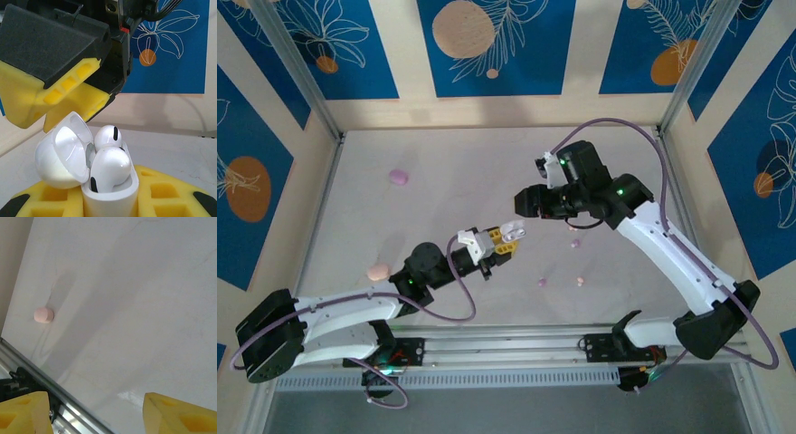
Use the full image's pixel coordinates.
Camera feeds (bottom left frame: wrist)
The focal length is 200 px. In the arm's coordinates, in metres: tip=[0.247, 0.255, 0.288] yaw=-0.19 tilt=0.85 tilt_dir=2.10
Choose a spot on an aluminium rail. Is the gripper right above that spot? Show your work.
Aluminium rail: at (84, 410)
Where the gripper would land: (199, 370)
Gap right in the image ~ -0.240 m
Gap up in the image ~ -0.099 m
Image right, in the arm's axes = (cos(yaw), sin(yaw)) = (cos(-0.19), sin(-0.19)) = (0.982, -0.189)
Image up, in the arm's axes = (-sin(yaw), cos(yaw)) = (0.189, 0.982)
Move = gap right * image right + gap up * image up = -0.240 * (0.982, -0.189) + (-0.099) * (0.189, 0.982) = (-0.254, -0.052) m
Goal = tip + move = (0.247, 0.255) + (-0.254, -0.052) = (-0.007, 0.203) m
Distance to move = sqrt((-0.254)**2 + (-0.052)**2) = 0.259 m
Lined up (within 0.02 m)? 0.259 >= 0.02, so no
